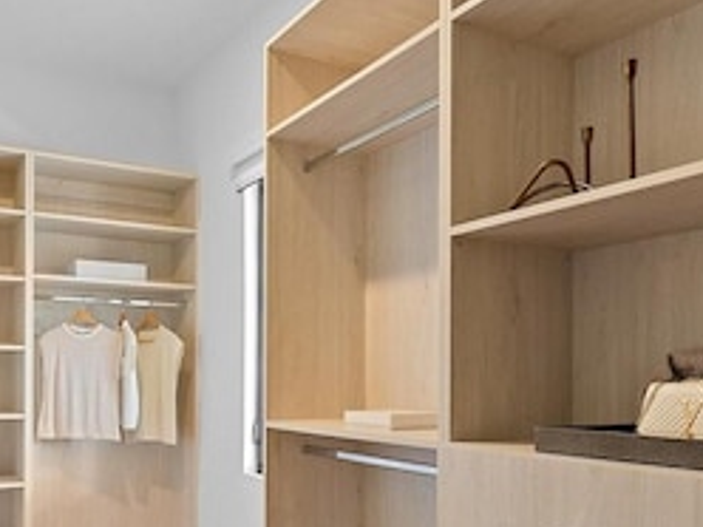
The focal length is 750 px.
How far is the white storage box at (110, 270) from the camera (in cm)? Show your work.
Endpoints: (72, 268), (148, 273)
Physical span ≈ 36.6 cm
Apparent span = √((148 − 72)² + (273 − 268)²) = 76 px
Depth = focal length × physical span / apparent span = 750 × 36.6 / 76 = 361.2 cm
